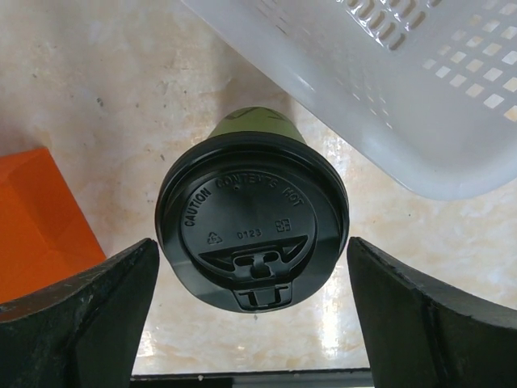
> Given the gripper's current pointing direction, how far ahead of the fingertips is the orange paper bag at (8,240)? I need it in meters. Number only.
0.03
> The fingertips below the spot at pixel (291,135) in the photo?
yes
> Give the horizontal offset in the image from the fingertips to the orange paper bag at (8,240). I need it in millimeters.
left by 150
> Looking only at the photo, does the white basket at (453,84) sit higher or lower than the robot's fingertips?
higher
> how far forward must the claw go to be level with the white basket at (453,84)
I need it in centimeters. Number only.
8
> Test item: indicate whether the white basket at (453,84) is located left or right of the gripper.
right
